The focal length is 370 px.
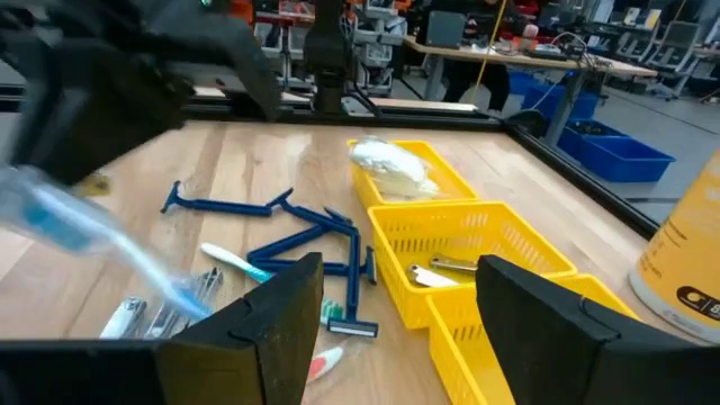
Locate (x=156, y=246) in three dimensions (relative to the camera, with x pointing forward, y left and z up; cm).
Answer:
(34.0, 19.1, -4.0)

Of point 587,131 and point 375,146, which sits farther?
point 587,131

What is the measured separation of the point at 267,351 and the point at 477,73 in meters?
2.798

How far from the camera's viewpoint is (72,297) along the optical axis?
27.9 cm

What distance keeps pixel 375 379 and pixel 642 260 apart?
0.307 m

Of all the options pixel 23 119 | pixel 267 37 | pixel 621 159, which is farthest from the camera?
pixel 621 159

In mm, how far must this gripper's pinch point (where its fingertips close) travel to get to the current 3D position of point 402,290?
176

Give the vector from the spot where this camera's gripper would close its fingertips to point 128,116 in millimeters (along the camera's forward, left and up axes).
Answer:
(75, 129, 63)

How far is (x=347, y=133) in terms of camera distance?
0.641 metres

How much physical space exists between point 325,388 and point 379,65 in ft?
7.456

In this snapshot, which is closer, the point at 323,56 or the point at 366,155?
the point at 366,155

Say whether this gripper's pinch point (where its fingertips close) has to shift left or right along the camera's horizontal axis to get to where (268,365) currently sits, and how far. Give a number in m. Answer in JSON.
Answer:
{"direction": "left", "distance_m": 0.027}

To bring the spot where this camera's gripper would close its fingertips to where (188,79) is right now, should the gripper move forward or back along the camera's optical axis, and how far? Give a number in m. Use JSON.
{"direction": "forward", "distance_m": 0.080}

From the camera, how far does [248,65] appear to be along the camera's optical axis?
0.523 ft

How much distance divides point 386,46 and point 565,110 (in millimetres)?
1720

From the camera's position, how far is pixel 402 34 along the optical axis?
217.8 cm

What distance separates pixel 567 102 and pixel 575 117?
507 millimetres

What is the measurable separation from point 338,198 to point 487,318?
367mm

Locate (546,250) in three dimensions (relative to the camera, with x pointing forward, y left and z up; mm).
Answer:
(326, -165, -41)

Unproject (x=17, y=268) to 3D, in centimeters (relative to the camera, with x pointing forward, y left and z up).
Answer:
(29.6, 28.0, -5.2)

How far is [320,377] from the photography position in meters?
0.248

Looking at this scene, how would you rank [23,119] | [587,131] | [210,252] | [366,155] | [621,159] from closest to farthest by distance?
[23,119] → [210,252] → [366,155] → [621,159] → [587,131]

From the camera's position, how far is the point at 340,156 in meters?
0.557

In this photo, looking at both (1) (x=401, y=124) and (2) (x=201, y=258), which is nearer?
(2) (x=201, y=258)

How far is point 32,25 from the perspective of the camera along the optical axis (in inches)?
7.02

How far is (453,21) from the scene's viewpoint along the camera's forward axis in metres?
2.161

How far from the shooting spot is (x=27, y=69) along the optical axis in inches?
6.77
